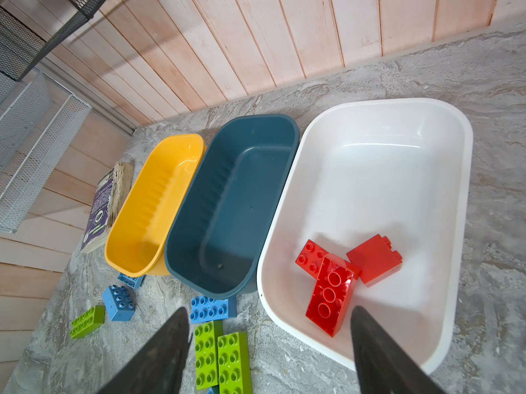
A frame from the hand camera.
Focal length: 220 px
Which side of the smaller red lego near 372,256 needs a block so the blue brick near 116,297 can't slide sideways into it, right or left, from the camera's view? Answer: left
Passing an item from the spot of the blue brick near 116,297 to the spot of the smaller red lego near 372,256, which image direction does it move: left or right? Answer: right
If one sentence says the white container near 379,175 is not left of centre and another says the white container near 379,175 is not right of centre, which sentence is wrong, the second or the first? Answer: the second
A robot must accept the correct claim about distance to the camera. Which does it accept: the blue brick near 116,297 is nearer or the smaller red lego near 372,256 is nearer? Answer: the smaller red lego is nearer
